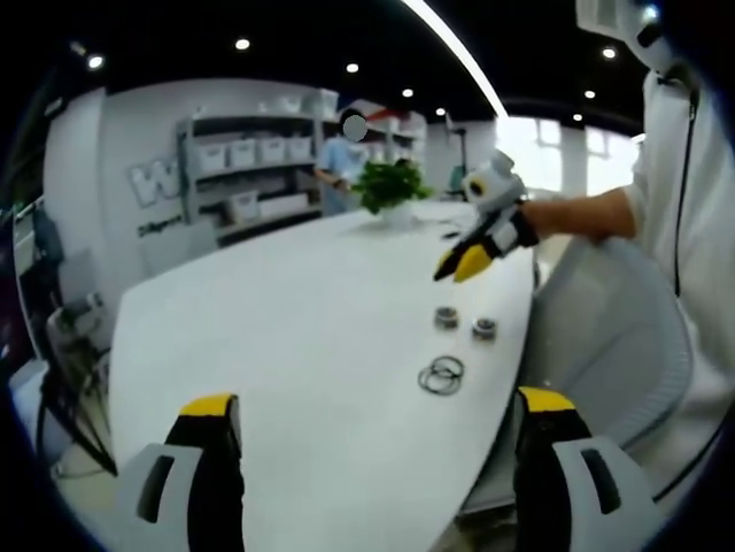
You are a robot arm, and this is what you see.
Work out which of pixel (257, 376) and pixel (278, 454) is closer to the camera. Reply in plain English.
Comparing how far pixel (257, 376) and pixel (278, 454) are from the camera, the nearer is pixel (278, 454).
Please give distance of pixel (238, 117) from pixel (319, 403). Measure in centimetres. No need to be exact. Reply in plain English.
Going straight from pixel (238, 117) to pixel (319, 403) covers 249 cm.
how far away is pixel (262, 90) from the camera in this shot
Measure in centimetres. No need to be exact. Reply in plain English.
Along the camera's viewing axis, pixel (262, 90) is 212 cm out.
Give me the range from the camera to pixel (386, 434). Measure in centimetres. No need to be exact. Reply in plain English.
The distance between the camera and pixel (386, 434) comes out to 21 cm.
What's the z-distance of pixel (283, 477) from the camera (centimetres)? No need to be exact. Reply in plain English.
Seen from the camera, pixel (283, 477) lies at a depth of 16 cm.
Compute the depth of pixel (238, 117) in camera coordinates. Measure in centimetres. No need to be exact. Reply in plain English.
Looking through the camera, pixel (238, 117) is about 165 cm away.
